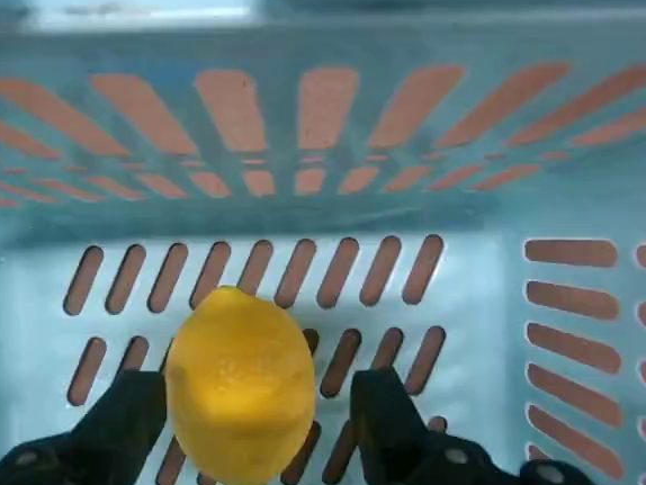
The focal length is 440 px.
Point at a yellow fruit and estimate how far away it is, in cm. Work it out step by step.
Pixel: (239, 365)
Endpoints: (195, 463), (285, 312)
Size in the image = √((285 - 195)² + (463 - 312)²) = 176 px
True size ≈ 6.6 cm
Distance = focal length × true size / size in the image = 440 × 6.6 / 176 = 16.5 cm
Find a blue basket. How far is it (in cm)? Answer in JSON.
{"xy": [414, 173], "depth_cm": 16.1}
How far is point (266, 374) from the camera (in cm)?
15.6
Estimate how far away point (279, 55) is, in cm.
7.2
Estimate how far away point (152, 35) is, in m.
0.064
